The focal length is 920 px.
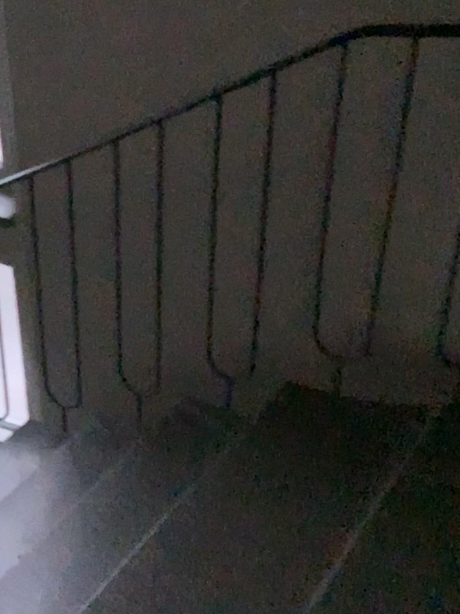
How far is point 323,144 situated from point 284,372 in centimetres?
80

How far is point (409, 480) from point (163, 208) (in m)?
1.17

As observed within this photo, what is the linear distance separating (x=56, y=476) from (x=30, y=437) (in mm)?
515

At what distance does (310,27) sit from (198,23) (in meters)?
0.31

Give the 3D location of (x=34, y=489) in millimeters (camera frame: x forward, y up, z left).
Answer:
(2455, -489, 525)

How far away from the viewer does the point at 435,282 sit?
263 cm

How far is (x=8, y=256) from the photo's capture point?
3.25 m

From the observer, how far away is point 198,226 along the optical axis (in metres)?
2.82

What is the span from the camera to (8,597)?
1.97 m

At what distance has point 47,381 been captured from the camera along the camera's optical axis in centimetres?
315

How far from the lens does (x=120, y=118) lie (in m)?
2.75

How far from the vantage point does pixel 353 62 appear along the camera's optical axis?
2.36 metres

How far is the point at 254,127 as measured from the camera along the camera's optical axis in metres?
2.61

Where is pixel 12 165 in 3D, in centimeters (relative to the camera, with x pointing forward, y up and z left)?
(309, 48, 74)

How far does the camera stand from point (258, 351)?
9.58 ft

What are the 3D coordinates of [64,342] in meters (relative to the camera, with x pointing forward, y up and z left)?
(3.12, -0.12, 0.56)
